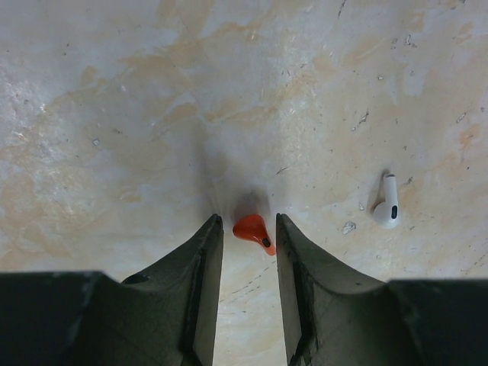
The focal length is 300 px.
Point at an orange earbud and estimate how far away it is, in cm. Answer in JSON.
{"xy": [249, 228], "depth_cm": 15.1}
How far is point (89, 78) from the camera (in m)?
0.110
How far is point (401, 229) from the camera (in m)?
0.189
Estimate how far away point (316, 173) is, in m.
0.154
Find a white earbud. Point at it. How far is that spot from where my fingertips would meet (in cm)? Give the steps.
Where the fingertips would meet: at (249, 221), depth: about 14.9 cm
White earbud: at (386, 211), depth: about 16.4 cm
Ahead = object depth - fingertip depth = 16.4 - 14.9 = 1.5 cm
Right of the fingertips: about 7.6 cm
Down from the fingertips: about -0.4 cm
Total distance = sqrt(ahead^2 + right^2 + down^2) = sqrt(1.5^2 + 7.6^2 + (-0.4)^2) = 7.8 cm
